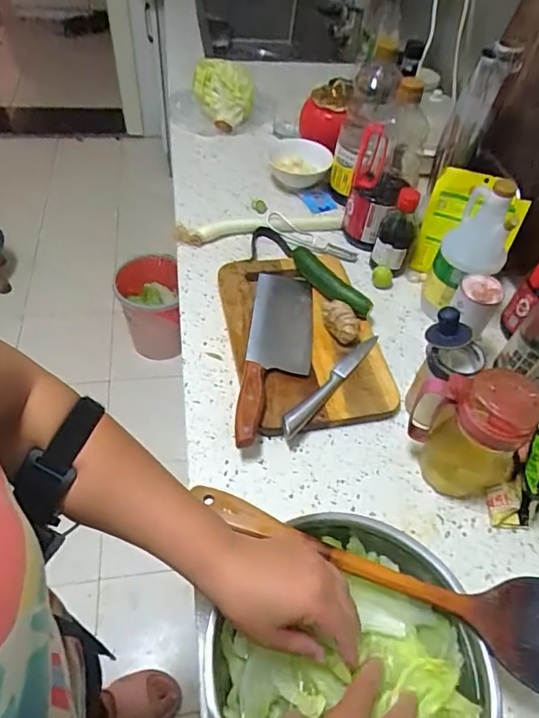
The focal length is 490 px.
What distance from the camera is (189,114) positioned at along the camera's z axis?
3.316ft

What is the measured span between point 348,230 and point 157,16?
138.6 cm

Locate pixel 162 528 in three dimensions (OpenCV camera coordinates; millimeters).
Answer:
(-79, 124, 361)

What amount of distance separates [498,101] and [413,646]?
721 mm

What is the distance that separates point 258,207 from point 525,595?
2.294 feet

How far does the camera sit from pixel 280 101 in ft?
3.294

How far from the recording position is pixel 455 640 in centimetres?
43.9

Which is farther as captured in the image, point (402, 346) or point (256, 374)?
point (402, 346)

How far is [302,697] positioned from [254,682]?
4.2cm

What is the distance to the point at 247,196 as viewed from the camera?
896mm

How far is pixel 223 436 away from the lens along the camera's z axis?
1.998 feet

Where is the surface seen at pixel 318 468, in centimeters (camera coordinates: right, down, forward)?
(5.9, 13.2, 59.3)

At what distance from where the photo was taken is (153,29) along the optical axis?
171.2cm

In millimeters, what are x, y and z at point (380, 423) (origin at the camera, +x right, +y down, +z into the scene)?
(145, 84, 639)

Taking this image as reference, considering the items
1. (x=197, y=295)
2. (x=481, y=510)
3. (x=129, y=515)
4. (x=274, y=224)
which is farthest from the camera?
(x=274, y=224)

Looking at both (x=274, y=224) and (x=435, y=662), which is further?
(x=274, y=224)

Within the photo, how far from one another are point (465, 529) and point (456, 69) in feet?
2.778

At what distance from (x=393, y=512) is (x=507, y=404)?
0.595ft

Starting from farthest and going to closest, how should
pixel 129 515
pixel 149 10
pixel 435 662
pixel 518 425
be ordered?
pixel 149 10 > pixel 518 425 > pixel 435 662 > pixel 129 515

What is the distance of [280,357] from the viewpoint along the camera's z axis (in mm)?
653

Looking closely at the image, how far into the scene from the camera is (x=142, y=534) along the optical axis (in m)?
0.363

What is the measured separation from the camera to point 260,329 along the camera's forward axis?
0.682m
